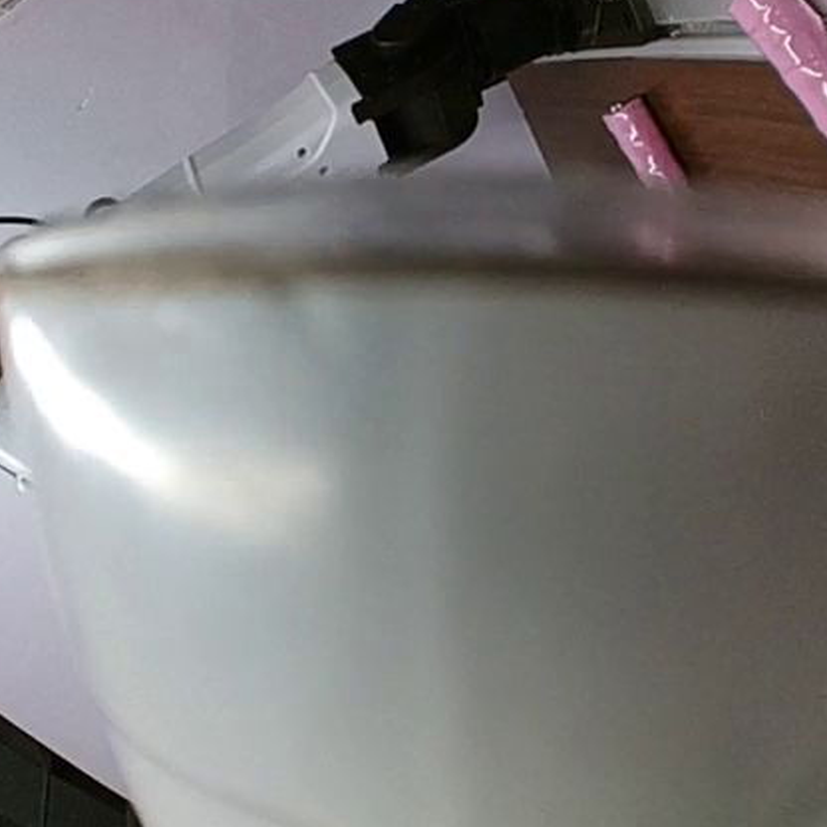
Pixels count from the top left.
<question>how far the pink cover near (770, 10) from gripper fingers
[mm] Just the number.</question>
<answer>271</answer>
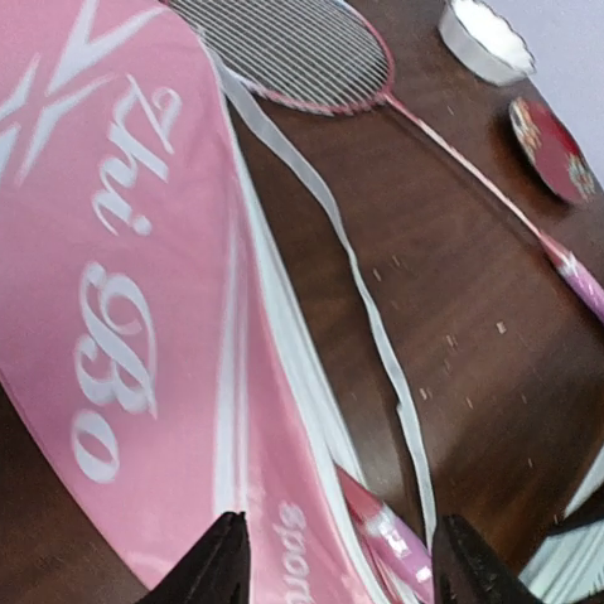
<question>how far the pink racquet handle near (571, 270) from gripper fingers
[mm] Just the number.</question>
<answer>394</answer>
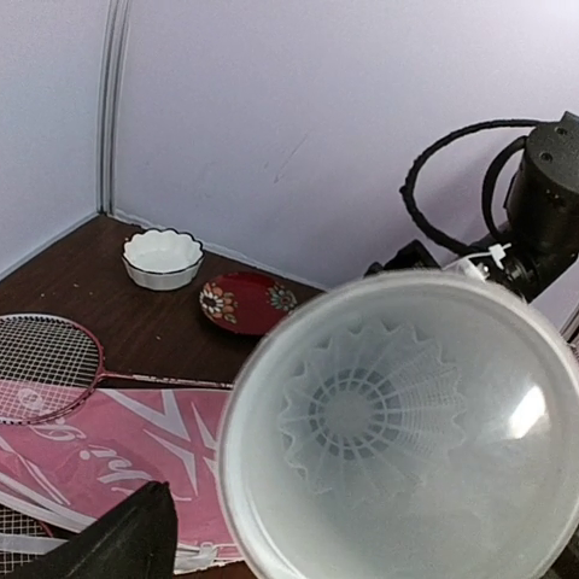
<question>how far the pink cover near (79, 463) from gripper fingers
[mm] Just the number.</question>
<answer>375</answer>
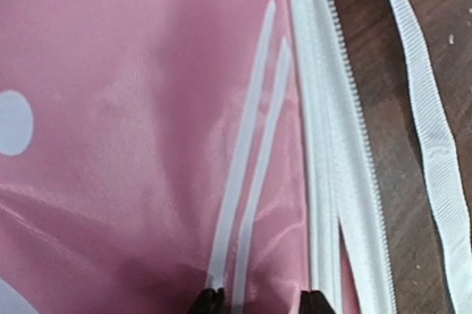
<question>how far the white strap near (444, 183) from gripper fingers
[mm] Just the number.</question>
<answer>84</answer>
